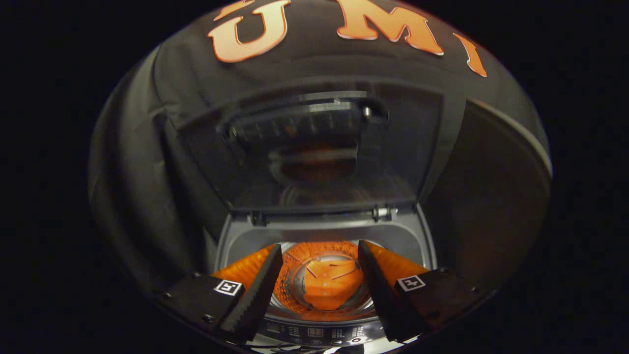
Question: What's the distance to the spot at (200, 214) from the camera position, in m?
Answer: Roughly 0.573m.

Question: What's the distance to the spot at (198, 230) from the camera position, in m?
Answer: Roughly 0.540m.

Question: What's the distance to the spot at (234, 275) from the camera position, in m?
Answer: Roughly 0.081m.

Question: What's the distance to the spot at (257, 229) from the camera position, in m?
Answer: Roughly 0.273m.

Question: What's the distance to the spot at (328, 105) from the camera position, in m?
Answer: Roughly 0.175m.

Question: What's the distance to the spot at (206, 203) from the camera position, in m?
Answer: Roughly 0.613m.

